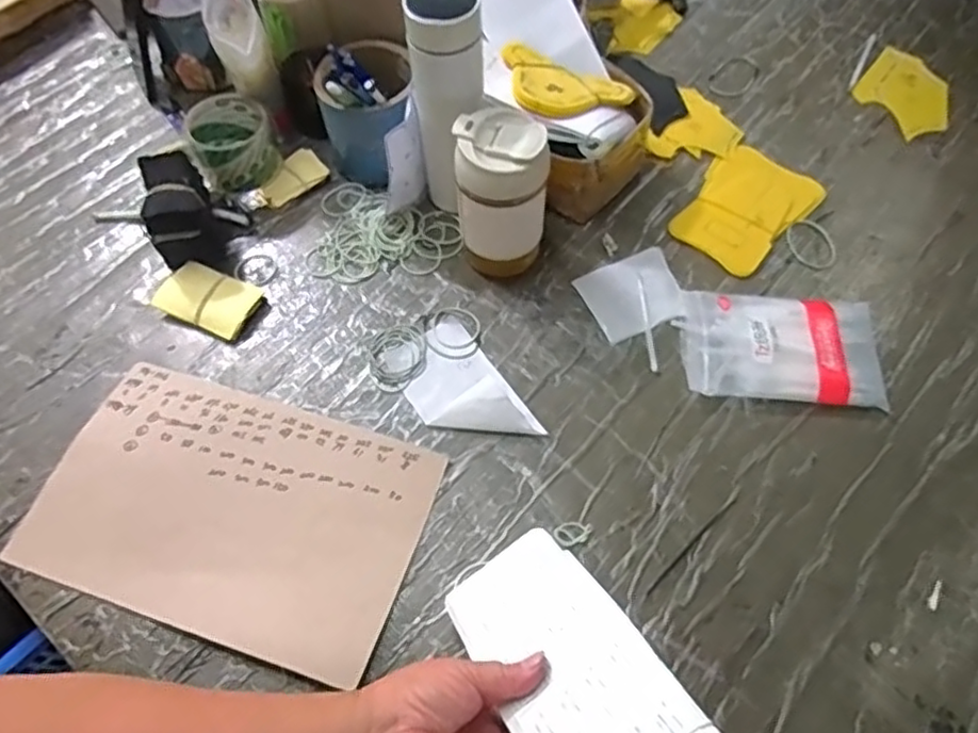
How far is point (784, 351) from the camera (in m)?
0.63
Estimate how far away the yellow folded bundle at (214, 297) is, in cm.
67.7
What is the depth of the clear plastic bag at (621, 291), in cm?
68.7
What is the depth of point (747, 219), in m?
0.73
